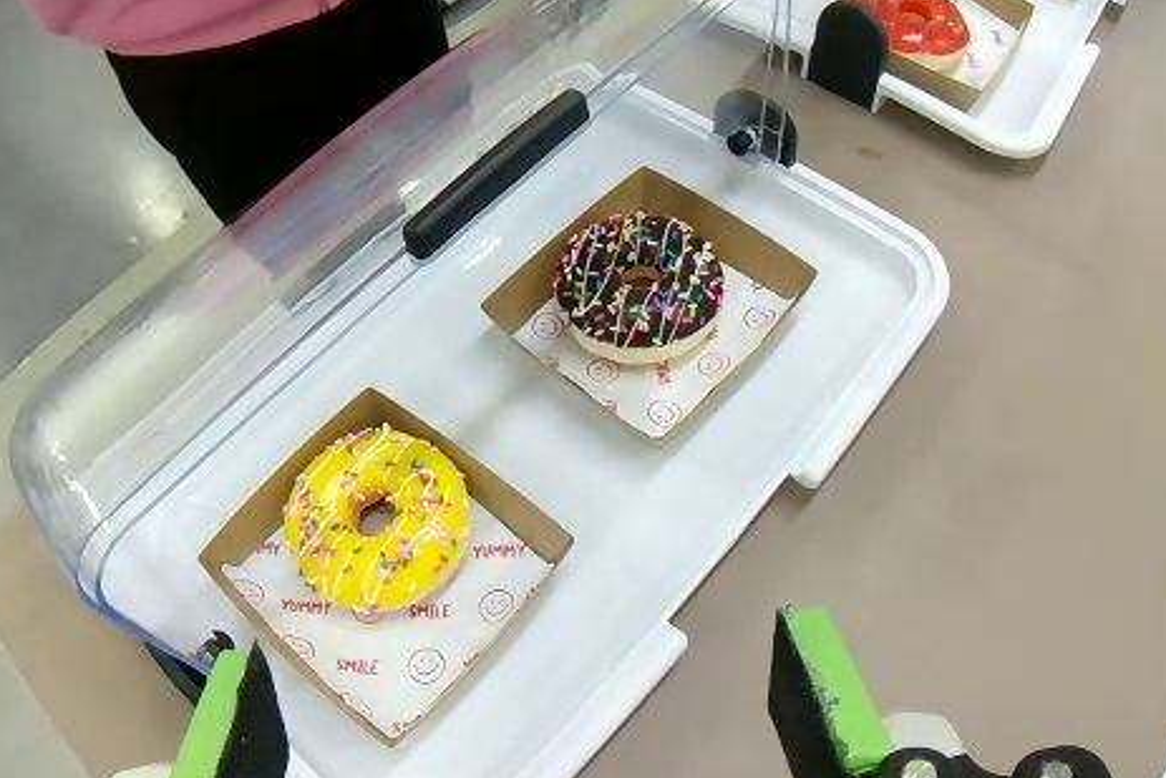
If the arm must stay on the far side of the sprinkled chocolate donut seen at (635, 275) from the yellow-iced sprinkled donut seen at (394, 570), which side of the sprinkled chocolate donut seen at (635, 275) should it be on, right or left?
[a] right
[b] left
[a]
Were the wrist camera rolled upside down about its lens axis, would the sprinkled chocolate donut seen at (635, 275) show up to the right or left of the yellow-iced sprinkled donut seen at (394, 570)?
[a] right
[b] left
[b]
